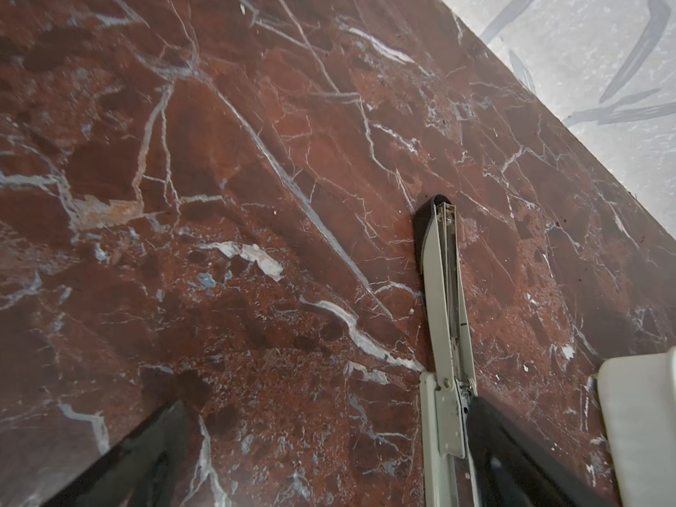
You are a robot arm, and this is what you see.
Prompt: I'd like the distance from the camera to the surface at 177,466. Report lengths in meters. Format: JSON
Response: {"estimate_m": 0.088}

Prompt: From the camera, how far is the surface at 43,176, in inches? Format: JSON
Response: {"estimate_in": 5.8}

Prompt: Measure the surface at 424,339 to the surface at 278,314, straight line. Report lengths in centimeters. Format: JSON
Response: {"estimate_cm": 12.3}

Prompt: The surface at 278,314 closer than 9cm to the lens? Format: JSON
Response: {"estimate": false}

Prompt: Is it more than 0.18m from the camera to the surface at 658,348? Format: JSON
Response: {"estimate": true}

